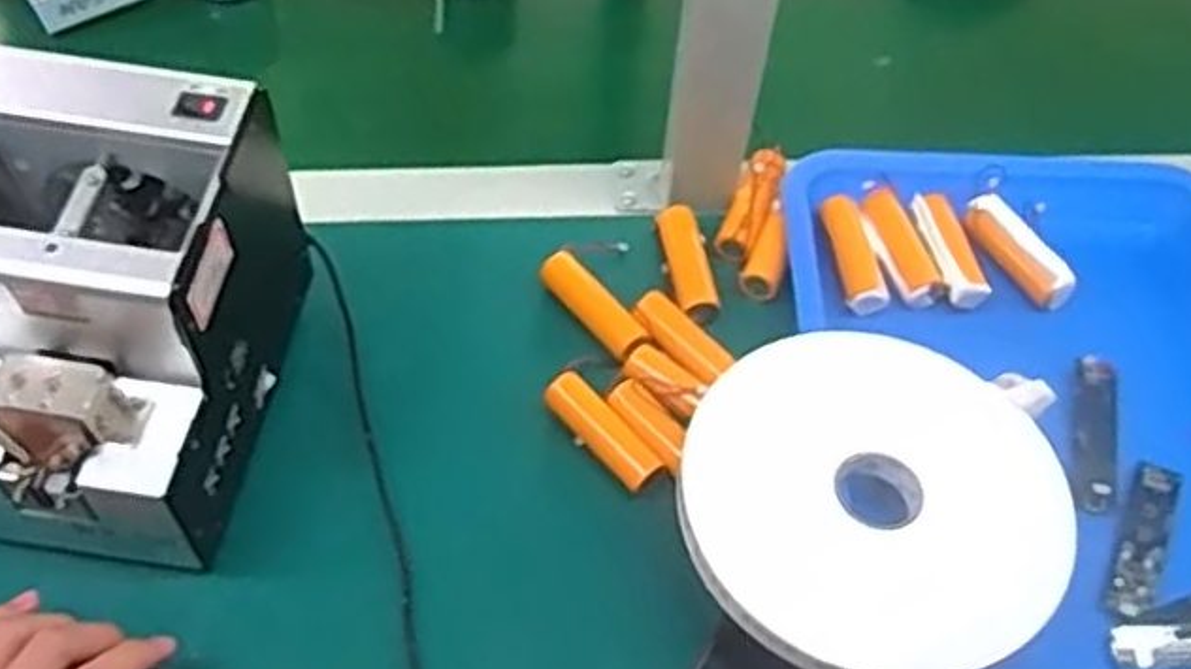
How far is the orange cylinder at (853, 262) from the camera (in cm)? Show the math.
Edge pixels: (835, 195), (872, 313)
Actual size ≈ 7.0 cm
Size in pixels = √((872 − 835)² + (313 − 195)²) = 124 px
Focal length ≈ 1160 px
Distance from the camera = focal length × actual size / size in pixels = 1160 × 7.0 / 124 = 65.5 cm
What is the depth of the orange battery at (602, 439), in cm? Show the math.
Edge pixels: (551, 380), (647, 486)
Actual size ≈ 7.2 cm
Size in pixels = √((647 − 551)² + (486 − 380)²) = 143 px
Distance from the camera = focal length × actual size / size in pixels = 1160 × 7.2 / 143 = 58.4 cm
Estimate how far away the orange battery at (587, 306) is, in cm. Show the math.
Edge pixels: (546, 258), (634, 350)
Actual size ≈ 7.0 cm
Size in pixels = √((634 − 546)² + (350 − 258)²) = 127 px
Distance from the camera = focal length × actual size / size in pixels = 1160 × 7.0 / 127 = 63.9 cm
